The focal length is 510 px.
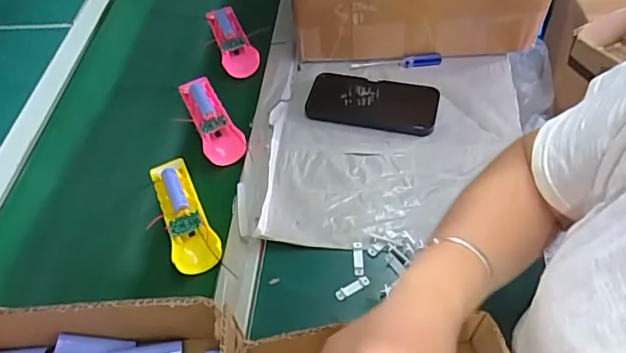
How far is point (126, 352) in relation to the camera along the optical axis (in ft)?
1.441

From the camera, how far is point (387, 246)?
539mm

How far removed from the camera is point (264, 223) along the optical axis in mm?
563

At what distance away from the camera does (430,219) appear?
556 mm

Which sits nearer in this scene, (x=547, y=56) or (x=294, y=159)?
(x=294, y=159)

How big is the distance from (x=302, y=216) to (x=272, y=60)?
231mm

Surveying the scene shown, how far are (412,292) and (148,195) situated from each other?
44.2 cm

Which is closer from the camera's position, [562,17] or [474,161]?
[474,161]

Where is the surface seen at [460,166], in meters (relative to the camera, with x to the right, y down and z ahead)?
(0.173, -0.012, 0.596)

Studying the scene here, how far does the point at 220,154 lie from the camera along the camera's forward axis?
0.628m

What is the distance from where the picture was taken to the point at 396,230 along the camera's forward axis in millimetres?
551

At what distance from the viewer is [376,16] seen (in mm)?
634

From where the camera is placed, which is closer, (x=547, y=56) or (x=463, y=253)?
(x=463, y=253)

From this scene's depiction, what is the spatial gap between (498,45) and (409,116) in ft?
0.482

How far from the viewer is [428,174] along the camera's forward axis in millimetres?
595

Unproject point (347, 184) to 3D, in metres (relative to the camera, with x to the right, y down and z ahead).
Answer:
(0.041, 0.009, 0.594)

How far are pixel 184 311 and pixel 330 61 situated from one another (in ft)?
1.337

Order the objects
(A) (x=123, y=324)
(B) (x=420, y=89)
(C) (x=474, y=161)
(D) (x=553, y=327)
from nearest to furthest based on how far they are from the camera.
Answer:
(D) (x=553, y=327), (A) (x=123, y=324), (C) (x=474, y=161), (B) (x=420, y=89)

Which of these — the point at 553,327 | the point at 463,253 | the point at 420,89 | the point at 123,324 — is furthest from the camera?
the point at 420,89

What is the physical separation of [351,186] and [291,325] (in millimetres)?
173

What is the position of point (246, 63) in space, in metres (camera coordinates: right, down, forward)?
(-0.092, -0.155, 0.704)

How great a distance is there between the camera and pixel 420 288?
35.2 cm

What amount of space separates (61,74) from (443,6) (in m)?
0.521
